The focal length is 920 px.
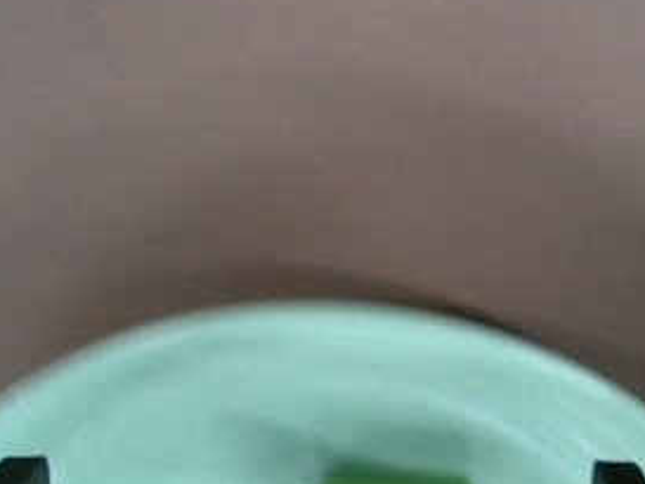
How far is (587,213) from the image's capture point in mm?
179

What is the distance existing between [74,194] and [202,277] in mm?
31

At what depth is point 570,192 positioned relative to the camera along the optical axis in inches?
7.00

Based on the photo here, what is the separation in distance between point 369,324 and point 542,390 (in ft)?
0.125

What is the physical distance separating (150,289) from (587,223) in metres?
0.090

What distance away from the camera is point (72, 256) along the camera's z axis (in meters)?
0.193

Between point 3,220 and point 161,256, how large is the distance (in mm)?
33

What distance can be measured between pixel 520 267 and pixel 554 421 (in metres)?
0.031

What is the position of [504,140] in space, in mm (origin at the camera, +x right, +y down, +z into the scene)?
(36, -20, 176)

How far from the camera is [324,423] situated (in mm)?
192

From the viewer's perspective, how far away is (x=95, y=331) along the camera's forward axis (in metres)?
0.197

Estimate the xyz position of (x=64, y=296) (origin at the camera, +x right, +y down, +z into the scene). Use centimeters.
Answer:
(-5.3, 1.1, 19.6)

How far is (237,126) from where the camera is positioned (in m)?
0.181

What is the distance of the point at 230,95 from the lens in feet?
0.589

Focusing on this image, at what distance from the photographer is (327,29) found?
174 mm

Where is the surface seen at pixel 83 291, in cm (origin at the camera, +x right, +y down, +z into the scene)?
(-4.9, 1.0, 19.5)

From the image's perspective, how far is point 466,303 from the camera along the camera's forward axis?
0.613 ft

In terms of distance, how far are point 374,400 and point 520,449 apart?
0.032 metres
